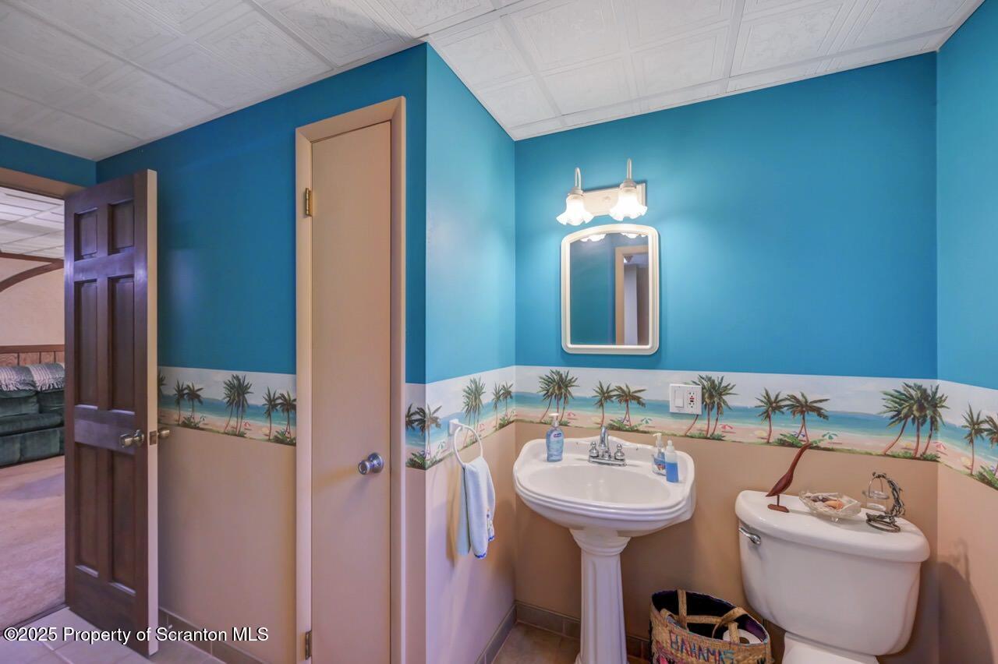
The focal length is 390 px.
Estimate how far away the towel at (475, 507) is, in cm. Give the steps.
Endpoints: (481, 456), (475, 557)
Real size ≈ 35.0 cm
Size in pixels = √((481 - 475)² + (557 - 456)²) = 101 px
Distance = focal length · real size / size in pixels = 390 · 35.0 / 101 = 135.1 cm
